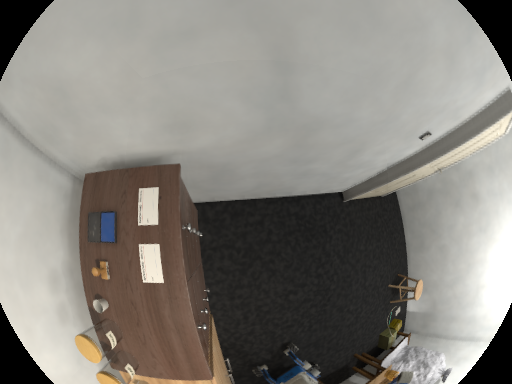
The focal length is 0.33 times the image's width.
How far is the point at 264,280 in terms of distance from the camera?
129.4 cm

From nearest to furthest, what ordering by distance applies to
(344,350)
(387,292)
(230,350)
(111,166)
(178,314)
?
(178,314) → (111,166) → (230,350) → (344,350) → (387,292)

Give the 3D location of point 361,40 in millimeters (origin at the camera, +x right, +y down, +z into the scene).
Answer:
(239, -344, 214)

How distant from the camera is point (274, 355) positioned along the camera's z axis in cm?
105.9

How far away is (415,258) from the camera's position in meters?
1.649

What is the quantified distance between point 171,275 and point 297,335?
1.504m

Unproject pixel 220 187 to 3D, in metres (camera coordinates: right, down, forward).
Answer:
(-0.232, -0.029, 1.082)

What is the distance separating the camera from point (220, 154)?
679 millimetres

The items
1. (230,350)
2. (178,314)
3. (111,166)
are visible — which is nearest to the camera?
(178,314)

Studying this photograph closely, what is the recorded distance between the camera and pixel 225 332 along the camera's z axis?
1.065 m

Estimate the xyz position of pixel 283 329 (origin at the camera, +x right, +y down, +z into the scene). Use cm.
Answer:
(25.4, 127.0, 117.4)

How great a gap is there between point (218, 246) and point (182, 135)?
1012 millimetres

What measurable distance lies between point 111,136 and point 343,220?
199.4cm

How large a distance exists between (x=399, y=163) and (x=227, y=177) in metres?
1.366

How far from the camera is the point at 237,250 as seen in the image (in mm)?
1323

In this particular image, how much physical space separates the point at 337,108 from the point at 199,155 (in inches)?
21.80

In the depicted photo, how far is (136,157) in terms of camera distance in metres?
0.561

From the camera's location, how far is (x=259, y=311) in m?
1.194

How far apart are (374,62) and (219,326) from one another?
1.787 m

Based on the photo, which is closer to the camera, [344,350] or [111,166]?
[111,166]

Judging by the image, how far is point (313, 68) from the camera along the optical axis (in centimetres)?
31.5

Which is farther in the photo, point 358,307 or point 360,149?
point 358,307
